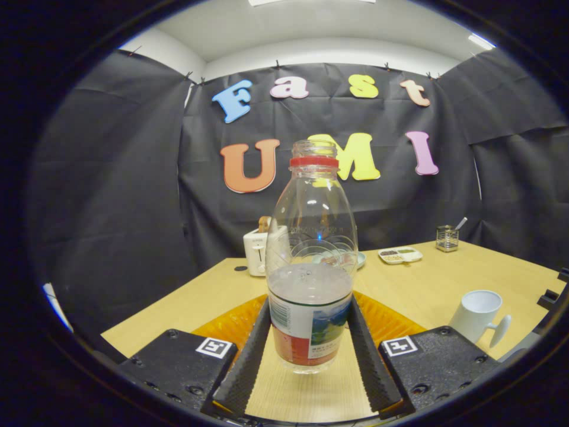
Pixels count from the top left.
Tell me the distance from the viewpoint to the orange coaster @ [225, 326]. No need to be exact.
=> 95 millimeters.
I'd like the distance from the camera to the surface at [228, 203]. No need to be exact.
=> 973 millimeters.
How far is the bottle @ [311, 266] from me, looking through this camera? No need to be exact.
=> 101 millimeters.
